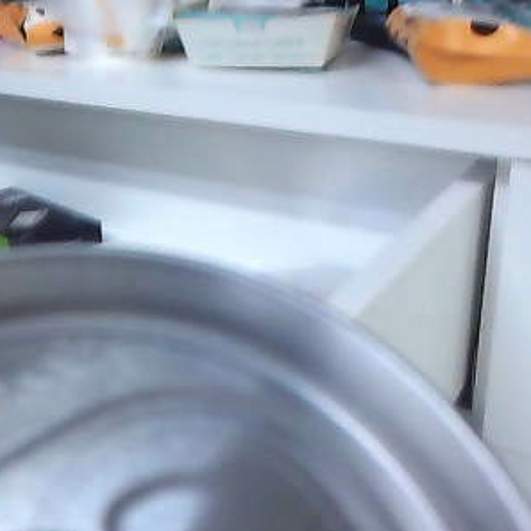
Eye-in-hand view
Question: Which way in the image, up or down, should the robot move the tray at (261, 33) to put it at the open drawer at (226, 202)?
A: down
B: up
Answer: A

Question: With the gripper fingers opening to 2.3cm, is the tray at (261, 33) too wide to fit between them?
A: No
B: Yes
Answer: B

